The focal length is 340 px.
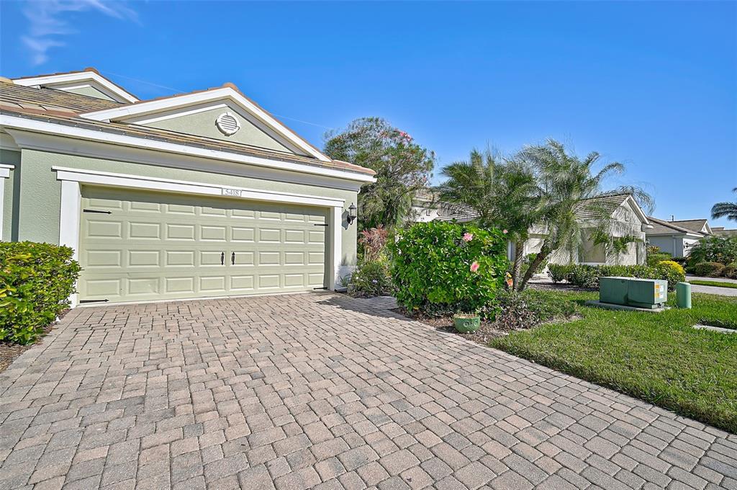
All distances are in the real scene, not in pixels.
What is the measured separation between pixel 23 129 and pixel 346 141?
11631 millimetres

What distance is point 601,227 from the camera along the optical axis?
320 inches

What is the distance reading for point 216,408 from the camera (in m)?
2.91

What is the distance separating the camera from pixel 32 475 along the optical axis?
204 centimetres

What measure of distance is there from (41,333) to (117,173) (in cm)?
361

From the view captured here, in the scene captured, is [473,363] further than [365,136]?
No

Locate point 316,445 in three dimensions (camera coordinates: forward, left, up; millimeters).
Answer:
(2420, 375, -1441)

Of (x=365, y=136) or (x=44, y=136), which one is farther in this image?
(x=365, y=136)

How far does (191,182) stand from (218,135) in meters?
1.81

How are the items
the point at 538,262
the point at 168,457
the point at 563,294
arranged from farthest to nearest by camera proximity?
the point at 563,294 → the point at 538,262 → the point at 168,457

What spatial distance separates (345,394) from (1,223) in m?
7.69

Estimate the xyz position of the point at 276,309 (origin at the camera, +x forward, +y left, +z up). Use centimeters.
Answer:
(705, 194, -135)

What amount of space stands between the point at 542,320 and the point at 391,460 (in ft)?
17.0

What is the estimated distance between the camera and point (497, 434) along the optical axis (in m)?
2.62

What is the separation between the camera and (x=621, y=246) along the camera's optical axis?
8.76 metres

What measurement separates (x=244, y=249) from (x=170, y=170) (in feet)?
7.90

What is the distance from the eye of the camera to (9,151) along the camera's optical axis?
6.52 m

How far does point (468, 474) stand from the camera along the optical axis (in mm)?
2146

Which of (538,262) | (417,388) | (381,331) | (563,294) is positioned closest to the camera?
(417,388)

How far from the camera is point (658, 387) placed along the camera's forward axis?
132 inches

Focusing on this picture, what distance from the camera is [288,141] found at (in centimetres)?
955

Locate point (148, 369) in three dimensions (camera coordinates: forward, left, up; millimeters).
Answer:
(3770, 2463, -1391)

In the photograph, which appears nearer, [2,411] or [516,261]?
[2,411]
